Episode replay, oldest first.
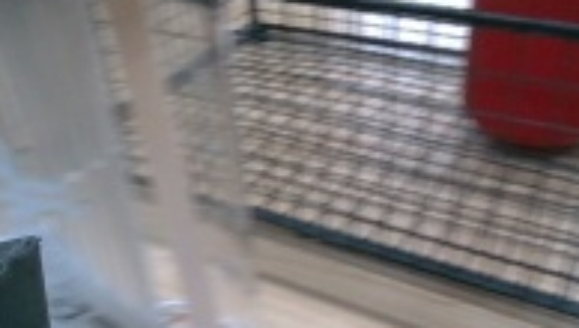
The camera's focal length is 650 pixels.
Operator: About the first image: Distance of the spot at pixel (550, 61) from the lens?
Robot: 274 mm.
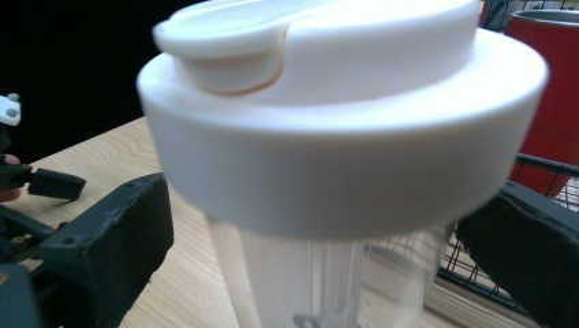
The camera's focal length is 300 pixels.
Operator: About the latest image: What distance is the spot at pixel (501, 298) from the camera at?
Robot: 180 mm.
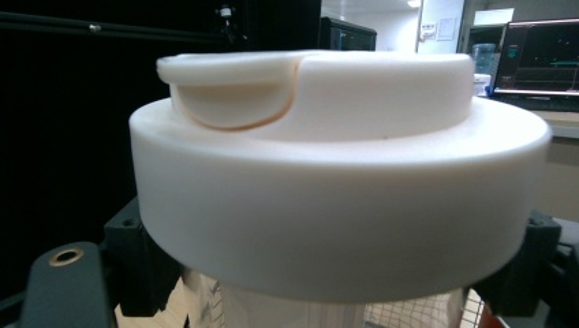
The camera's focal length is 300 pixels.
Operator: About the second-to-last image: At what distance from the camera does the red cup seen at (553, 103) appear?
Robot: 189 mm.
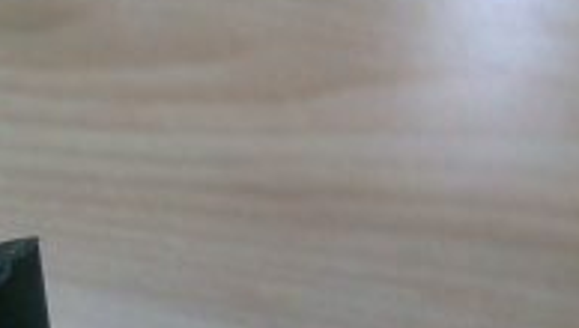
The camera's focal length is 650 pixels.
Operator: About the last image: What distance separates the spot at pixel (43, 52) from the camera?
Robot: 180 mm.
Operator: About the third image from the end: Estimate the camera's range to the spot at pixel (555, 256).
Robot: 62 mm.
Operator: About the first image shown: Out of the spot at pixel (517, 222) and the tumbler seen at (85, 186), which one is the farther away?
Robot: The spot at pixel (517, 222).
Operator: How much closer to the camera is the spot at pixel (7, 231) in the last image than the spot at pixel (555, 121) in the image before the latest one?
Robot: 1045 mm.
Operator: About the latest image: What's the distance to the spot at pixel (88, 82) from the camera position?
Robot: 172 mm.
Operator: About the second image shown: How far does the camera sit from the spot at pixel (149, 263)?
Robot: 78 mm.
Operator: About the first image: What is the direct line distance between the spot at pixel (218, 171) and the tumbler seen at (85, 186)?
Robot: 31 mm.
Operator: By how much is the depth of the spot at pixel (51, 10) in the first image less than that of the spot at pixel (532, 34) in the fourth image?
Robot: 72 mm.
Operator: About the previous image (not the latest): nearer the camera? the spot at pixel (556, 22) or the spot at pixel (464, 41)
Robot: The spot at pixel (556, 22).
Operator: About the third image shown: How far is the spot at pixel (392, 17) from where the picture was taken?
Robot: 3682 mm.
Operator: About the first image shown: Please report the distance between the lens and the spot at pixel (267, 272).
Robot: 253 mm.
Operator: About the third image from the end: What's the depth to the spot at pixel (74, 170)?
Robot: 341 mm.
